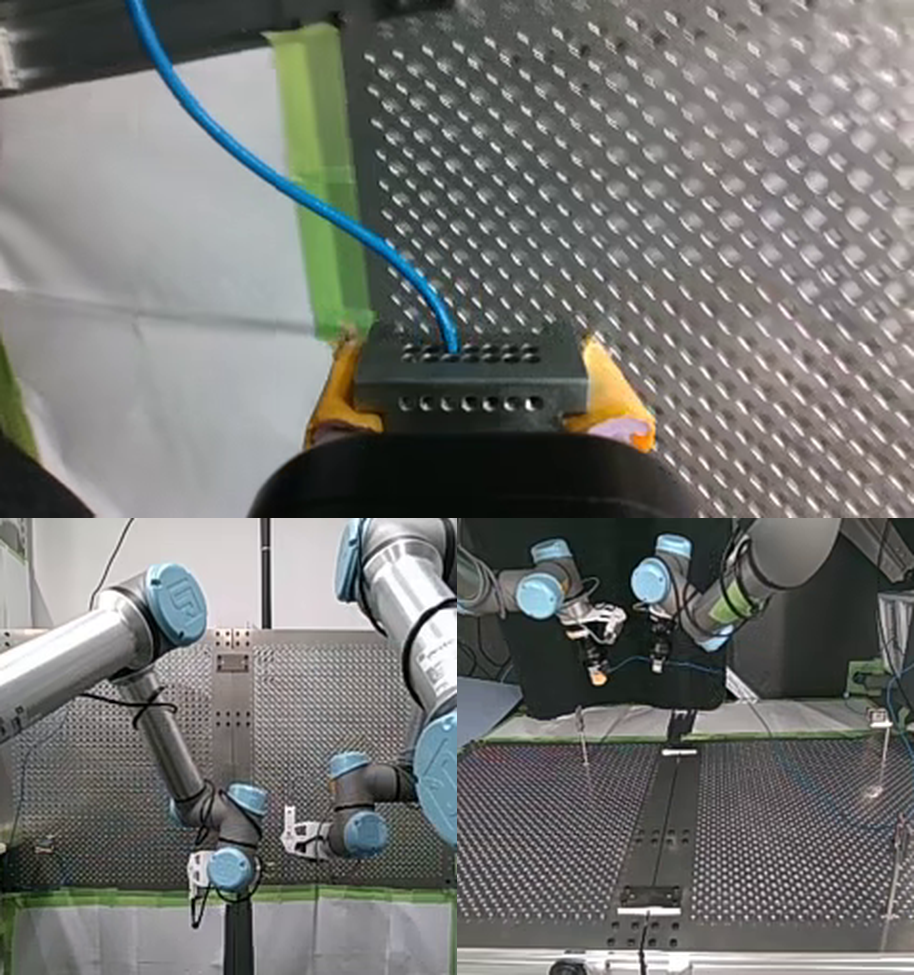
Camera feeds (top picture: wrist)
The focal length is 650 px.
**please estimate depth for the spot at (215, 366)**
53.6 centimetres

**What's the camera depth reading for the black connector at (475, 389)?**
10.7 centimetres

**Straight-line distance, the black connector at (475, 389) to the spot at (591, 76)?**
29.4 centimetres

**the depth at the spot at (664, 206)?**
36.5 centimetres

